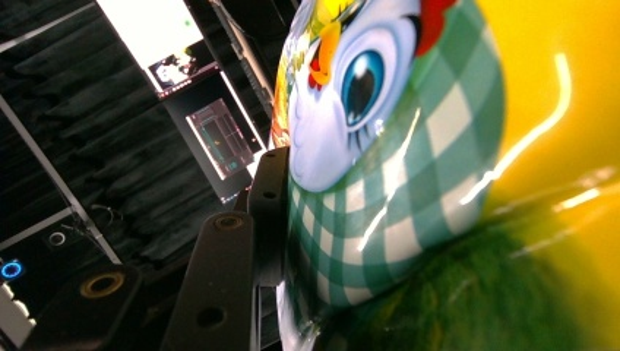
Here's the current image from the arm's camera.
Query: How much more depth does pixel x=117, y=79 have than the monitors located at x=220, y=138 in m? Just the number.
Result: 0.30
Query: How far off is pixel x=244, y=138 from whoever took this picture in m? Just the number.
Result: 1.71
Query: which is deeper pixel x=141, y=24 or pixel x=79, y=79
Result: pixel x=79, y=79
Query: Tell me: pixel x=66, y=249 or pixel x=190, y=145, which is nearer the camera?
Result: pixel x=190, y=145
Query: What depth would a depth sensor at the camera report for pixel x=16, y=108 in m? Just the number.
Result: 1.98
